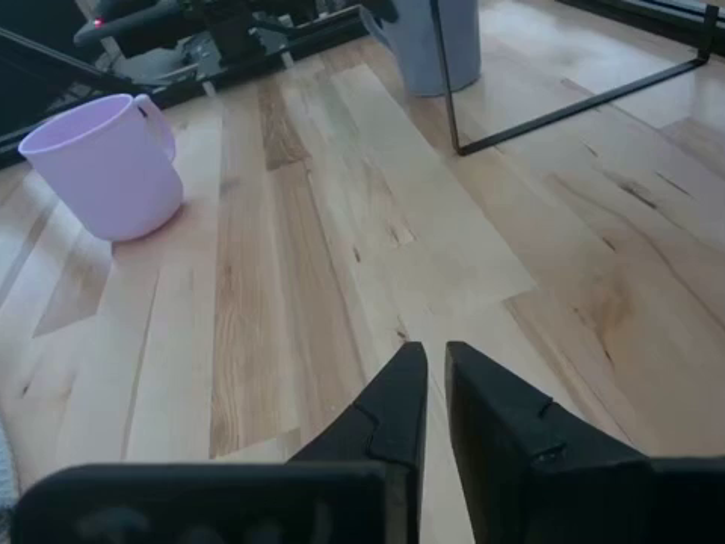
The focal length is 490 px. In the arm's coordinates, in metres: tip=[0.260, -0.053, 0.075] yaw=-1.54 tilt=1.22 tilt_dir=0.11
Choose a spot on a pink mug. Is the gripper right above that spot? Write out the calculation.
Pink mug: at (101, 150)
Where the gripper would land: (476, 530)
Error right in the image ≈ -0.223 m
Error up in the image ≈ 0.244 m
Image right, in the arm's axes = (cos(yaw), sin(yaw)) = (cos(-1.54), sin(-1.54)) = (0.031, -1.000)
Image up, in the arm's axes = (-sin(yaw), cos(yaw)) = (1.000, 0.031)
Move = error right * image right + error up * image up = -0.223 * (0.031, -1.000) + 0.244 * (1.000, 0.031) = (0.237, 0.231) m
Target = tip + move = (0.260, -0.053) + (0.237, 0.231) = (0.497, 0.178) m
Length of the move = sqrt(0.237^2 + 0.231^2) = 0.331 m
Lined up (within 0.02 m)? 0.331 >= 0.02, so no
